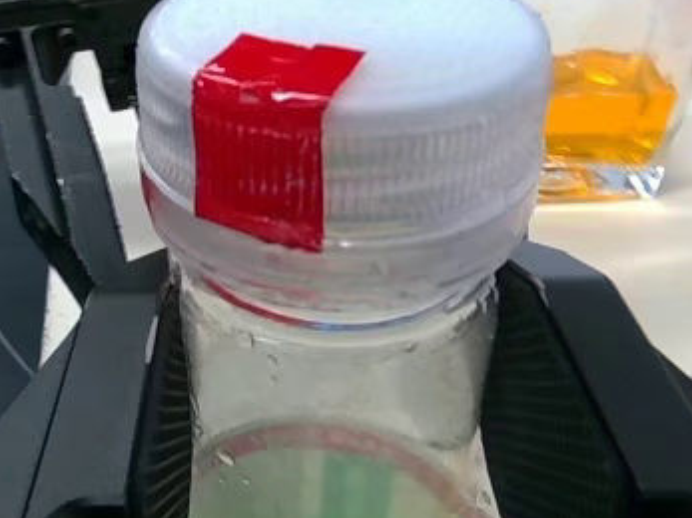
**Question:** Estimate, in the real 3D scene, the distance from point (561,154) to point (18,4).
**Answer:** Approx. 285 millimeters

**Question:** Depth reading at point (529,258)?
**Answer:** Approx. 83 millimeters

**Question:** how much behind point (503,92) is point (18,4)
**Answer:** Approx. 78 millimeters

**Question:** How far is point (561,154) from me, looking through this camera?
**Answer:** Approx. 377 millimeters

